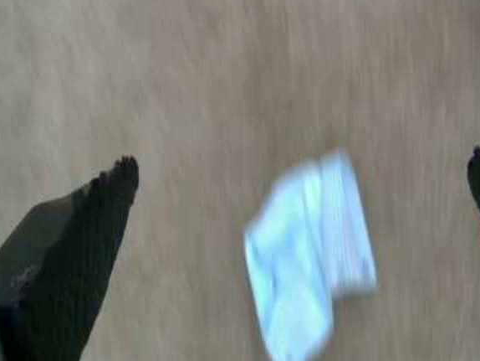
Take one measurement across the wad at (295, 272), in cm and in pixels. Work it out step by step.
Physical size ≈ 9.0 cm
Edges: (250, 282), (373, 256)
Size in the image = √((373 − 250)² + (282 − 256)²) = 126 px
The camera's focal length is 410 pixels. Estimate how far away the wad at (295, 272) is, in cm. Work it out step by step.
Depth = focal length × physical size / size in the image = 410 × 9.0 / 126 = 29.3 cm
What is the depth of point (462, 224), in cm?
30.1
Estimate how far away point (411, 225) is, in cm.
30.2
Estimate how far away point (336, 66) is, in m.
0.329
